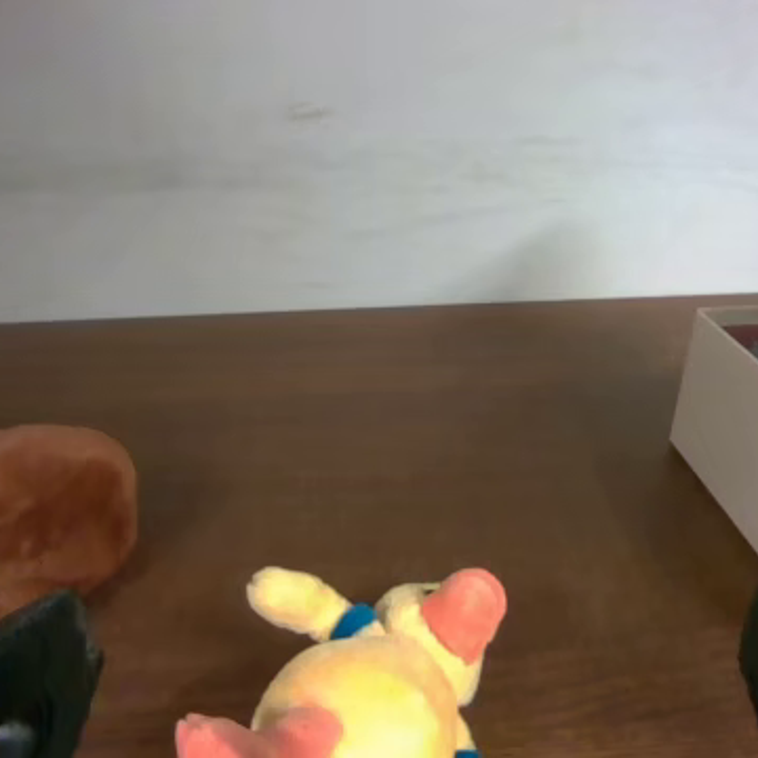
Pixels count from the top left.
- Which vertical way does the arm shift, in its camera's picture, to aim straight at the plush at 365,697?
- Needs to go down.
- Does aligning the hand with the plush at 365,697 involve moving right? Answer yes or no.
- no
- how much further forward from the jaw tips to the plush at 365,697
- Around 7.0 cm to go.
